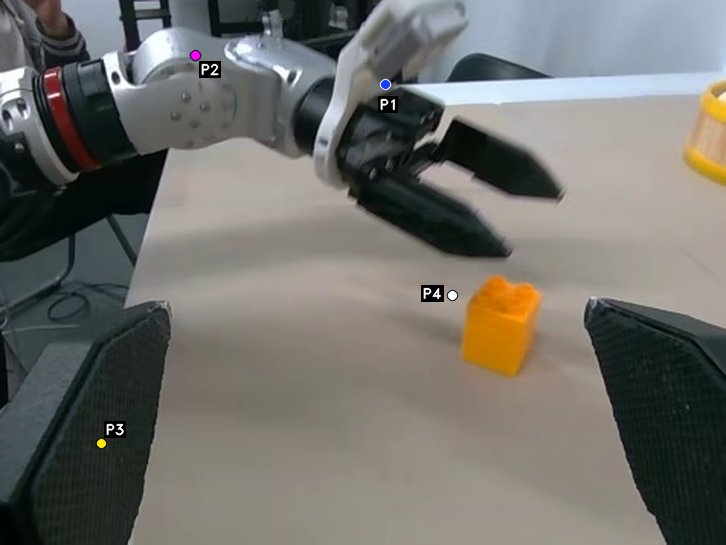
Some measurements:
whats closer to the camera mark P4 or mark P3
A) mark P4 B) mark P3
B) mark P3
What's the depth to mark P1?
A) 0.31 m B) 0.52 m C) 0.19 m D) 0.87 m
A) 0.31 m
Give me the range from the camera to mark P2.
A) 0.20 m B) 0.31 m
B) 0.31 m
